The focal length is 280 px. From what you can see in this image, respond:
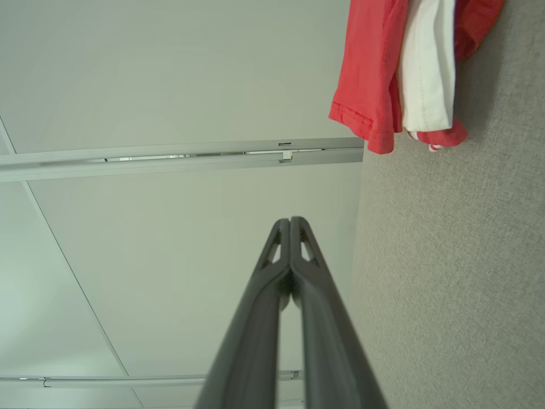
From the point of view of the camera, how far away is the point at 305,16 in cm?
51.2

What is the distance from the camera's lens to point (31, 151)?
594 mm

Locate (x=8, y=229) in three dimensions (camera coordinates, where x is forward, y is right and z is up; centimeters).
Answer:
(70.3, -67.3, -6.4)

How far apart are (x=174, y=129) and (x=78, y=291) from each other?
1.854ft

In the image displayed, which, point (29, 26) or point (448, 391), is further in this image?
point (29, 26)

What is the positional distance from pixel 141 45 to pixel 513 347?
2.099 feet

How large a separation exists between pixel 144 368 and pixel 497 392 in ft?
3.478

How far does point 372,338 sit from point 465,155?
0.273 metres

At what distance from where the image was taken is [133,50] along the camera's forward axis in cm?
51.1

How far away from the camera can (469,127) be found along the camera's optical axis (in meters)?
0.158

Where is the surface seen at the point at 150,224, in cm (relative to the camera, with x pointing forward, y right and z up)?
(66.5, -28.8, -4.6)

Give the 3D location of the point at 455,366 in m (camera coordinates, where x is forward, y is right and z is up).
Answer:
(0.189, 0.129, -0.115)

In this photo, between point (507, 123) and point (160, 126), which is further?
point (160, 126)

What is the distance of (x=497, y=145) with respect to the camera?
5.53 inches

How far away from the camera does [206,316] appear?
0.806 metres

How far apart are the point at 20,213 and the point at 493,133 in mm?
916

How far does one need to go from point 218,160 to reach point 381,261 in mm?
413

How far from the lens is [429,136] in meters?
0.165

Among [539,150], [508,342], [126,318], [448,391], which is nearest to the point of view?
[539,150]

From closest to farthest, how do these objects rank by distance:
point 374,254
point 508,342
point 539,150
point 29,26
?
point 539,150
point 508,342
point 374,254
point 29,26

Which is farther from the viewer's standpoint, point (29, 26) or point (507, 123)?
point (29, 26)

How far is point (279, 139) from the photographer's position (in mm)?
584

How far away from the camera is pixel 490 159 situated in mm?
145
